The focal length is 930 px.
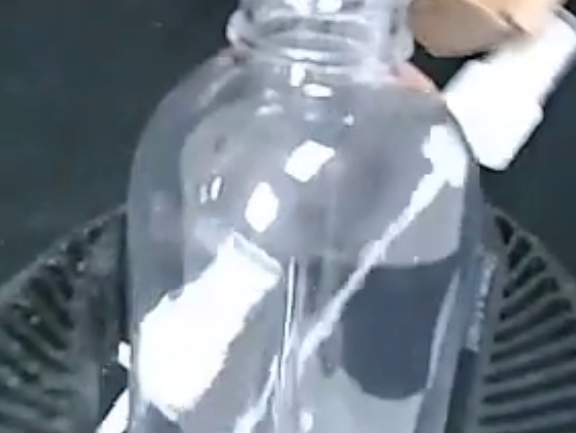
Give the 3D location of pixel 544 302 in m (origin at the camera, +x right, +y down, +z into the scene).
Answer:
(0.034, 0.011, 0.128)

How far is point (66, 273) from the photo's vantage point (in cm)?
13.5

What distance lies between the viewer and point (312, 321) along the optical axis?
0.409 feet

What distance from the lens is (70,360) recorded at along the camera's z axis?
0.398ft

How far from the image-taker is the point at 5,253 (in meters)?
0.227

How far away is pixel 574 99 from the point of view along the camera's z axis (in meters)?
0.249

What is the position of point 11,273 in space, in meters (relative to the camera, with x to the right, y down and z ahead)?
(-0.067, 0.014, 0.228)

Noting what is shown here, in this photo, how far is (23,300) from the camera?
128mm

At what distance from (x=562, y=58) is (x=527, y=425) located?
15.0 cm

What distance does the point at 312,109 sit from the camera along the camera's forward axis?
4.94 inches

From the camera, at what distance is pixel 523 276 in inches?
5.25

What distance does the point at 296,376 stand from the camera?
127 mm

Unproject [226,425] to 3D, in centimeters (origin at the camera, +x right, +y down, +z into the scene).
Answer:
(-0.8, 2.8, 13.0)

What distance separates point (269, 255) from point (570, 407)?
0.041 m

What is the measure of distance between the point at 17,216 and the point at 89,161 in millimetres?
22
